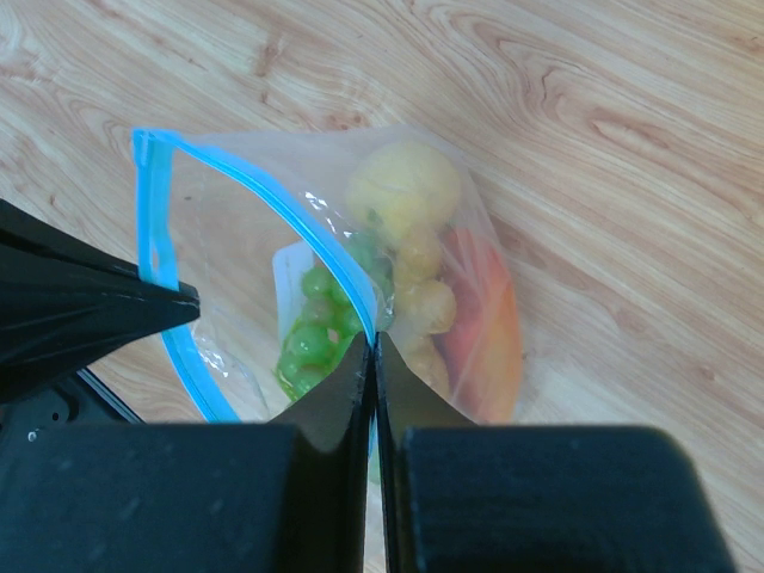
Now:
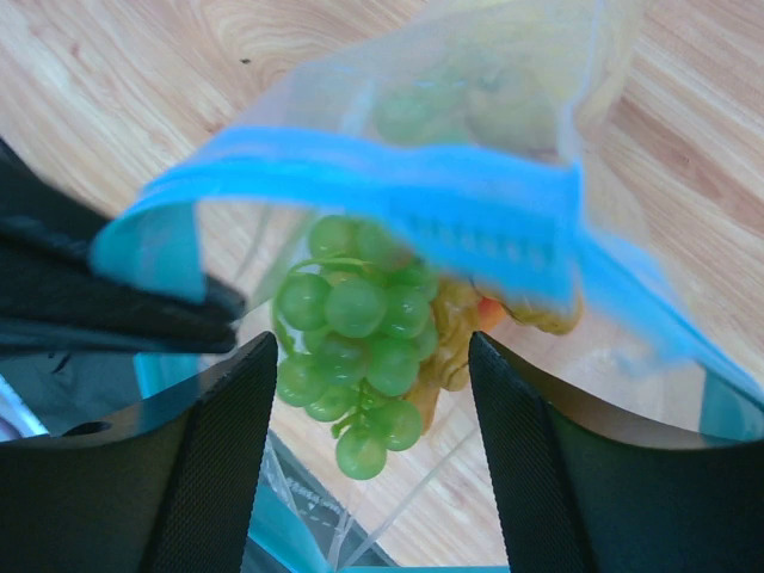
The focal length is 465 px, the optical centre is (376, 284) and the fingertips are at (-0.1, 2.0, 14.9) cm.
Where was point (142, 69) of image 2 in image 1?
[106, 210]
